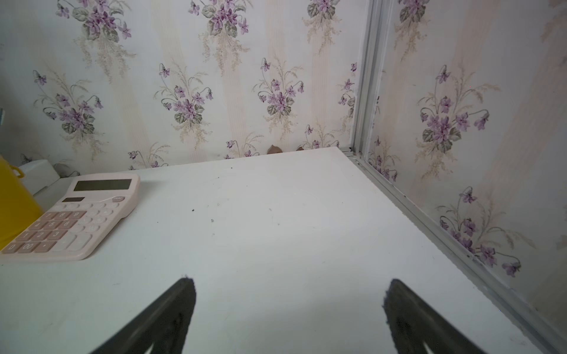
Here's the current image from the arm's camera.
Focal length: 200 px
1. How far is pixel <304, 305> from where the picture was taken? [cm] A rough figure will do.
20
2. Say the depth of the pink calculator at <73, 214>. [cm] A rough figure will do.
30
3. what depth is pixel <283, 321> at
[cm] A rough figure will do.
19
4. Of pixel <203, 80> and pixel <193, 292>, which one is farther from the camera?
pixel <203, 80>
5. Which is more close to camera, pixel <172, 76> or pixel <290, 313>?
pixel <290, 313>
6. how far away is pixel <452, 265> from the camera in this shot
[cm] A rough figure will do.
24
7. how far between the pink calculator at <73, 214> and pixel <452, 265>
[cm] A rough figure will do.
52
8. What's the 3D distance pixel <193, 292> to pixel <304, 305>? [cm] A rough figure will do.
14
